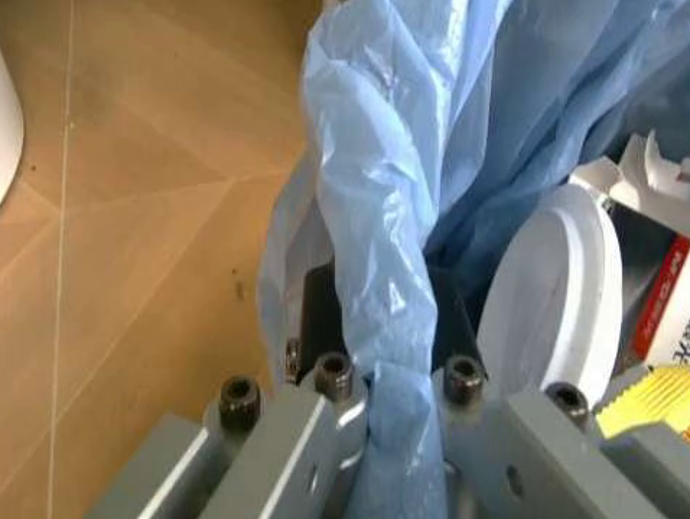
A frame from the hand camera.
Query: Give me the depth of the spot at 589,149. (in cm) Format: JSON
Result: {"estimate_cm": 18.8}
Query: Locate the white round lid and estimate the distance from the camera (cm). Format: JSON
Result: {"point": [552, 289], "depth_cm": 15.6}
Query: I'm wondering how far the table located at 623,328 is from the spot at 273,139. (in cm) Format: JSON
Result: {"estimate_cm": null}
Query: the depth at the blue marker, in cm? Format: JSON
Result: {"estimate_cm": null}
